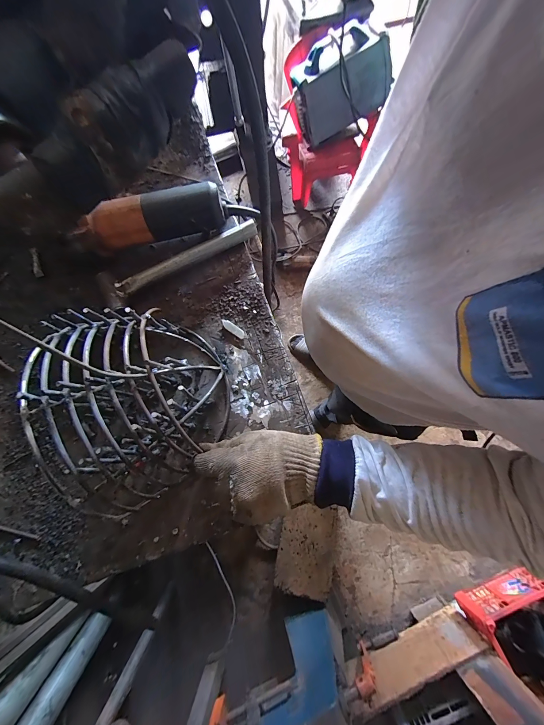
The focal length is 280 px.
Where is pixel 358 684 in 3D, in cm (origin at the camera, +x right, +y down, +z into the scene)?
(22.4, 83.2, 71.5)

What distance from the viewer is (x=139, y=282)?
394mm

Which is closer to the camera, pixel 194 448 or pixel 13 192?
pixel 13 192

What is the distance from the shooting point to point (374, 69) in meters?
1.108

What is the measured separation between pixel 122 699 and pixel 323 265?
3.872ft

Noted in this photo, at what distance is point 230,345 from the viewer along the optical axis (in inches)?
15.25

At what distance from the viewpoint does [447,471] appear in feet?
0.845

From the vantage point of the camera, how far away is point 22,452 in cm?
36.0

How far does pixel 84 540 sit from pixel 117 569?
2.13 inches

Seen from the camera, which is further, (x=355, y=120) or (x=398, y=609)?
(x=355, y=120)

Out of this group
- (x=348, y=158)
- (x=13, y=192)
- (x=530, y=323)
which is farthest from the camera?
(x=348, y=158)

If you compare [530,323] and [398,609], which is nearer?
[530,323]

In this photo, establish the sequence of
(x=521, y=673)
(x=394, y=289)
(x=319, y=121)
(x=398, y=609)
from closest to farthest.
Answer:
(x=394, y=289), (x=521, y=673), (x=398, y=609), (x=319, y=121)

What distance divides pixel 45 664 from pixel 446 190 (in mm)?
1240

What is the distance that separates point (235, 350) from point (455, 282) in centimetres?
26.4

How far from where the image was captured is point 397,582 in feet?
3.500

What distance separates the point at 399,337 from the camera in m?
0.235

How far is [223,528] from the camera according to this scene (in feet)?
1.062

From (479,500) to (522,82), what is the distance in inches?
10.94

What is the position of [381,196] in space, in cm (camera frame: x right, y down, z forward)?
(9.9, -14.9, 24.8)

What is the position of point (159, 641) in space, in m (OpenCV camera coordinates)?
(-0.359, 0.893, 0.886)

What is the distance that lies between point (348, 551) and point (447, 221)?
1279 millimetres

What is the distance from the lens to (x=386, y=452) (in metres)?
0.288
